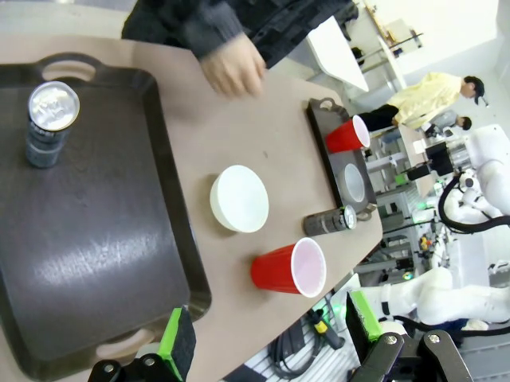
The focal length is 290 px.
Input: If the red cup @ x=292, y=268 were moved halfway toward the dark can @ x=53, y=103, would it then be left of the dark can @ x=53, y=103 in the camera's view?
Output: no
Input: If the dark can @ x=53, y=103 were nudged away from the picture's centre line, which way would it travel, right or left?
Output: left
Input: If this photo were printed across a two-page spread, which page would the tray @ x=100, y=258 be on, left or right?
Output: left
